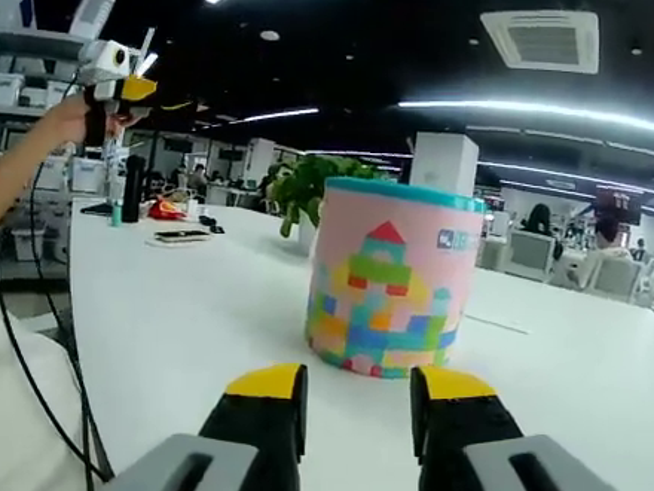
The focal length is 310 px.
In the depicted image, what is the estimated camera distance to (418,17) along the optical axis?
2.140 metres

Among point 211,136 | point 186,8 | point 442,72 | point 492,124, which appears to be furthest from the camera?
point 211,136

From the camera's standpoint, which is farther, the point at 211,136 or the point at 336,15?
the point at 211,136

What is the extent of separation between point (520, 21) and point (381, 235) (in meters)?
2.438

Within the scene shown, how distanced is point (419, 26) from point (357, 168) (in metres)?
2.431

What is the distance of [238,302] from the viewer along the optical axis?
469 mm

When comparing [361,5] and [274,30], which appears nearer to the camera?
[361,5]

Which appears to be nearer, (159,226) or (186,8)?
(159,226)

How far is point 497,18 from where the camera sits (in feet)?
5.253

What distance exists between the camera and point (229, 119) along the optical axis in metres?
5.393

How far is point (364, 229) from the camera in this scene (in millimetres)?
302

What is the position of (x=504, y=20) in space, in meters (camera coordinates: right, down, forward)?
(1.308, -1.669, 1.583)

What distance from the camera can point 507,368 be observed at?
0.338 m

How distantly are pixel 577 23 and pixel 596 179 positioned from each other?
14.472 ft

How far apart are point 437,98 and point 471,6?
2098 mm

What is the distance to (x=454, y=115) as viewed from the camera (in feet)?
14.573

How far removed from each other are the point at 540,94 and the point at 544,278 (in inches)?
89.63

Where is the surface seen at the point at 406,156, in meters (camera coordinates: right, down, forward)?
(1.434, -1.595, 5.349)

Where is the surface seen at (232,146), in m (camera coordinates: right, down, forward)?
(-1.855, -1.893, 5.651)

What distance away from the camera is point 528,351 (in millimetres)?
387

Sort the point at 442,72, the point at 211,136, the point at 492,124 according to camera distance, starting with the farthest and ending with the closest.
the point at 211,136
the point at 492,124
the point at 442,72

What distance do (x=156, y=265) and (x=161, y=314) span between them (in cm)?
22.9

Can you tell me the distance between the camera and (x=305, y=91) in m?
4.522
